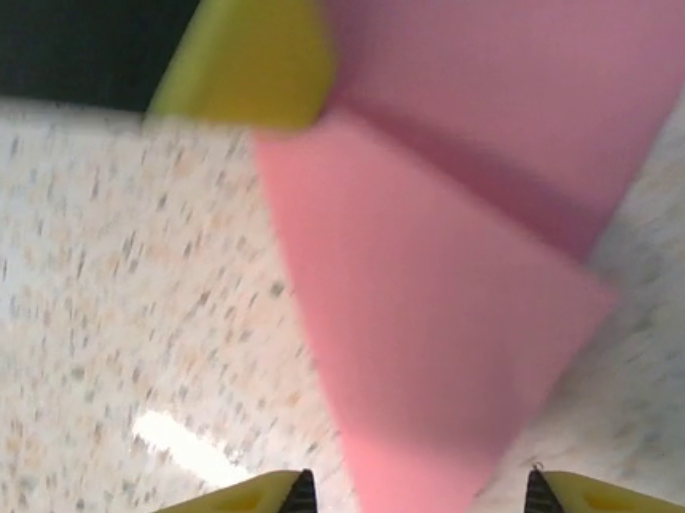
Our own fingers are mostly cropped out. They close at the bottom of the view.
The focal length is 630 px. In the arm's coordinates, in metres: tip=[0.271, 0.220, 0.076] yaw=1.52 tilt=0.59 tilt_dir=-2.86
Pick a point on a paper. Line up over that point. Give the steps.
Paper: pixel (524, 26)
Spot straight below the gripper: (477, 428)
Gap right in the picture ≈ 0.015 m
Gap up in the picture ≈ 0.105 m
Picture right, in the arm's axes = (cos(yaw), sin(yaw)) = (cos(1.52), sin(1.52)) = (0.051, 0.999)
Picture up, in the arm's axes = (-sin(yaw), cos(yaw)) = (-0.999, 0.051)
Move = gap right · picture right + gap up · picture up = 0.015 · (0.051, 0.999) + 0.105 · (-0.999, 0.051) = (-0.104, 0.020) m
New position = tip + move = (0.271, 0.220) + (-0.104, 0.020) = (0.167, 0.240) m
Distance to move = √((-0.104)² + 0.020²) = 0.106 m
Lined up before moving (within 0.02 m)? 0.106 ≥ 0.02, so no
